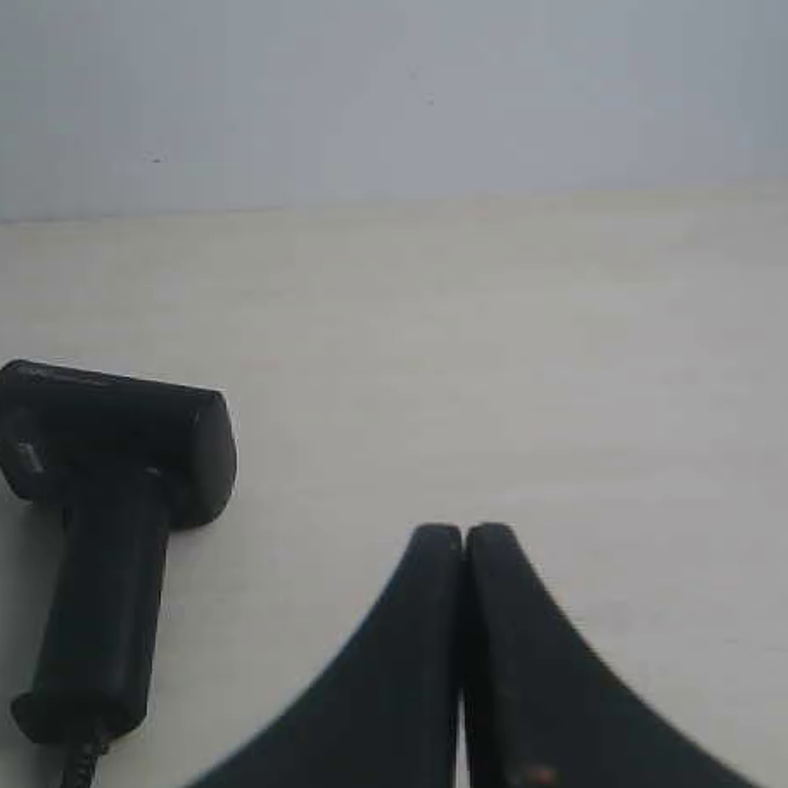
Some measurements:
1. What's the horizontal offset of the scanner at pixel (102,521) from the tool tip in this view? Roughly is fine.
left by 14 centimetres
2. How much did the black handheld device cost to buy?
Can't tell from the photo.
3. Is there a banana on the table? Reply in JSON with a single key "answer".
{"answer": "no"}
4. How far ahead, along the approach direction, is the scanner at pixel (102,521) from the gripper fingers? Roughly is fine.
18 centimetres
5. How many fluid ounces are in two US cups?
Two US cups hold 16 US fluid ounces.
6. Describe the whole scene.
A black handheld device with a thick handle and a cord lies on a pale, light-coloured surface at the left. The two dark fingers of a gripper reach in from the bottom, and a plain greyish wall or panel is behind the surface.
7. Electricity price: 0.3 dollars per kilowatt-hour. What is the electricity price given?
The electricity price is 0.3 dollars per kilowatt-hour.
